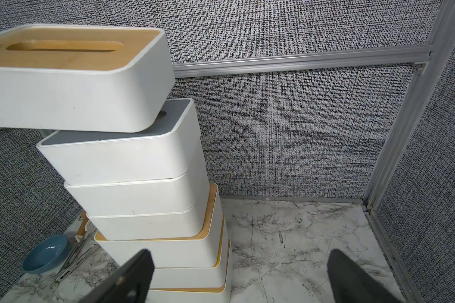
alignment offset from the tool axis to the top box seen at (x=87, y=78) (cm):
14.7 to the left / 7.4 up
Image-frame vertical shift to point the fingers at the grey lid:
up
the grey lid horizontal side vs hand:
left
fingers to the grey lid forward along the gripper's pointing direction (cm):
21.4
